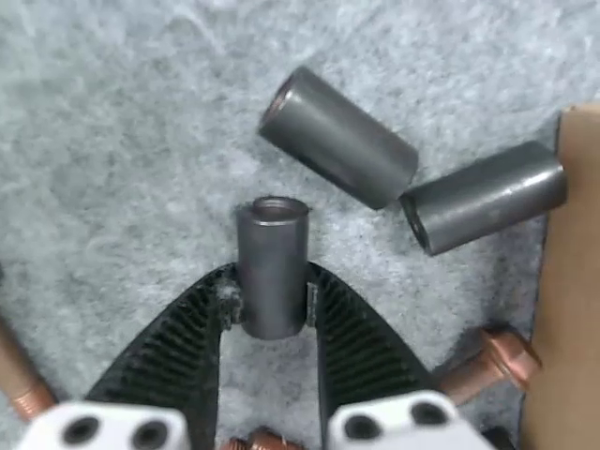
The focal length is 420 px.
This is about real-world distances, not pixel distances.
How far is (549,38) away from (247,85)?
83mm

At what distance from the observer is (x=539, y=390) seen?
157 mm

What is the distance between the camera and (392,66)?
115 millimetres

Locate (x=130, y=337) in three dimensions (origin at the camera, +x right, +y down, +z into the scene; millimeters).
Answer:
(-52, 38, 138)

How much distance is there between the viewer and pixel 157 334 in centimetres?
10.1

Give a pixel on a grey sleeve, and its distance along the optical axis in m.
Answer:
(272, 268), 0.113 m

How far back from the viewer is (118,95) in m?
0.108

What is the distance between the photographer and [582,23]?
0.116 metres

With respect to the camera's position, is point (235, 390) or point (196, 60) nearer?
point (196, 60)

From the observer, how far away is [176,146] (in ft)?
0.377

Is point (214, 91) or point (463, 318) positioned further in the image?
point (463, 318)

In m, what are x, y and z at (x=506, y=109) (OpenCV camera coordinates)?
(0.061, -0.031, 0.123)

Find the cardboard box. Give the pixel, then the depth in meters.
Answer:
(571,280), 0.130 meters

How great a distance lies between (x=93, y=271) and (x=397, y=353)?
3.50 inches

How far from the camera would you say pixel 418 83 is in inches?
4.64

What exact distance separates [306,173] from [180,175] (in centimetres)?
3.6

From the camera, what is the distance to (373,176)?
0.115 meters
